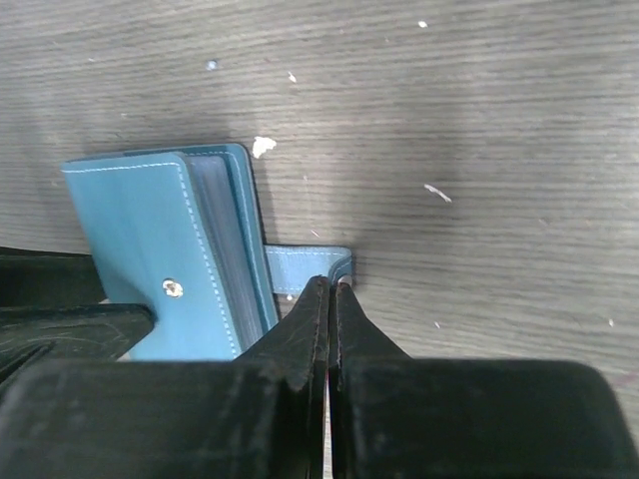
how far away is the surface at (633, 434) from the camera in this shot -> 0.147 metres
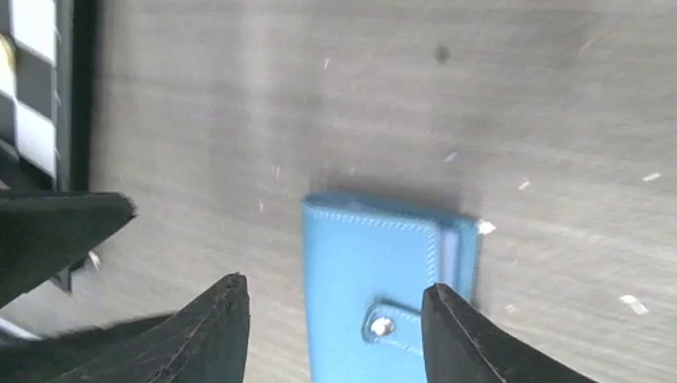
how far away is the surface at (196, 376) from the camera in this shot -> 0.094 metres
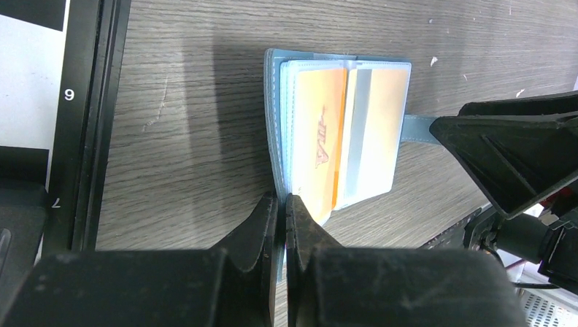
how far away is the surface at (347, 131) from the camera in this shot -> 0.188 metres
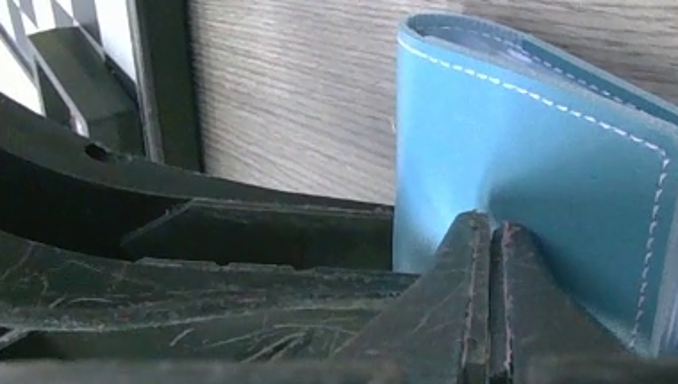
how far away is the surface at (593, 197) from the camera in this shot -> 0.122 metres
